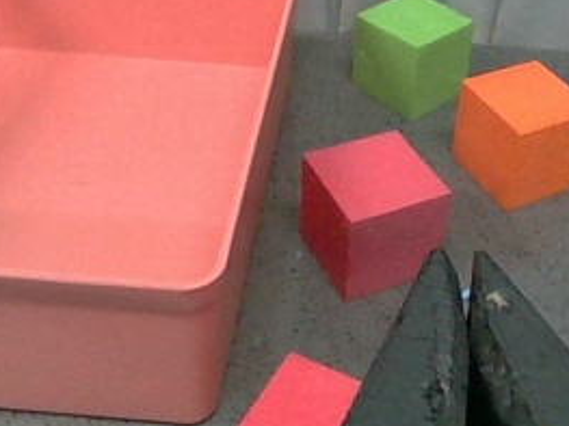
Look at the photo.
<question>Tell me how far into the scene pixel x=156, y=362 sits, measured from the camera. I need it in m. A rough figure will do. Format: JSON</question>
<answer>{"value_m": 0.37}</answer>
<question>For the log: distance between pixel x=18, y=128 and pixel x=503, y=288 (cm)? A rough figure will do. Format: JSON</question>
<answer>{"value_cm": 53}</answer>
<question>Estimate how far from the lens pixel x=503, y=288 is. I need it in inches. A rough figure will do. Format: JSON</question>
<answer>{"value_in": 4}</answer>
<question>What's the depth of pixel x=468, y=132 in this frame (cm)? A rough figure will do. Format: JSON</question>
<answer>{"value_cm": 54}</answer>
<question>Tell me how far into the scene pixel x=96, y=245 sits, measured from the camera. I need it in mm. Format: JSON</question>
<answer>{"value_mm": 495}</answer>
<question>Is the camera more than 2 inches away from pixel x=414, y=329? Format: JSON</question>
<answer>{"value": true}</answer>
